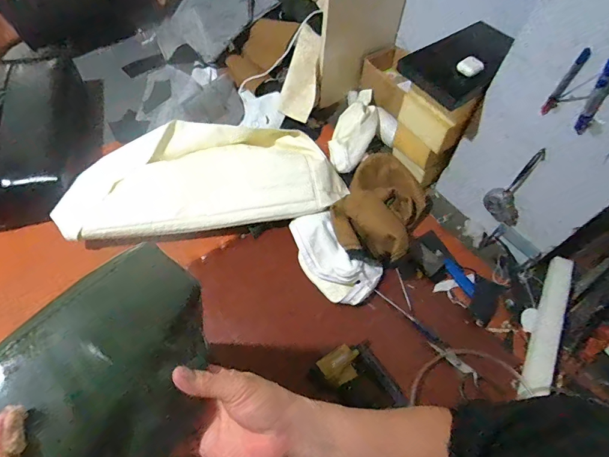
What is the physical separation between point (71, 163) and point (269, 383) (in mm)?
963

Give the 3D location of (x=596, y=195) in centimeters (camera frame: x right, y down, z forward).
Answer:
(66.7, -7.5, 86.1)

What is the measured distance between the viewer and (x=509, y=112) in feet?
2.637

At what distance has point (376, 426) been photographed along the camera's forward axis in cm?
39.6

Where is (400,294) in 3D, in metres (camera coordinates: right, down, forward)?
(0.233, 0.160, 0.911)

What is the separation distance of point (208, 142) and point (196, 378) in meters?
0.804

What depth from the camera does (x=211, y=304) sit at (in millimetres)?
860

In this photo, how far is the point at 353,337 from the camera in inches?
33.32

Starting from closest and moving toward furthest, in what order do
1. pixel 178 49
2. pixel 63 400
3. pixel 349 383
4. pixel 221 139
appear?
pixel 63 400
pixel 349 383
pixel 221 139
pixel 178 49

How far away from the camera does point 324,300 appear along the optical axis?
2.931 feet

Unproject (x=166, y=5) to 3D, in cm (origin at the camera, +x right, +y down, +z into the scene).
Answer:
(-50.3, -81.2, 137.6)

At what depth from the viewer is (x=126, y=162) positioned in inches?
38.91

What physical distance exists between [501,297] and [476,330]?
0.104 meters

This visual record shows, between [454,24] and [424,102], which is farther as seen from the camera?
[454,24]

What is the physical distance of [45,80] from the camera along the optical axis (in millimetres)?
1068

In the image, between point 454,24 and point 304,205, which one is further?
point 454,24

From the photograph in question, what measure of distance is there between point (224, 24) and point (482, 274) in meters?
1.081

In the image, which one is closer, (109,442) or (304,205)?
(109,442)

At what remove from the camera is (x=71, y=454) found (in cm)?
31.2

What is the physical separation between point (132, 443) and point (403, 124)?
0.910 m

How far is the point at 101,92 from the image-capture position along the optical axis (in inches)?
46.86

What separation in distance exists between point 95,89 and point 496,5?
115.7 cm

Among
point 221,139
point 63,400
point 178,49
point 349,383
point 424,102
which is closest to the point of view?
point 63,400
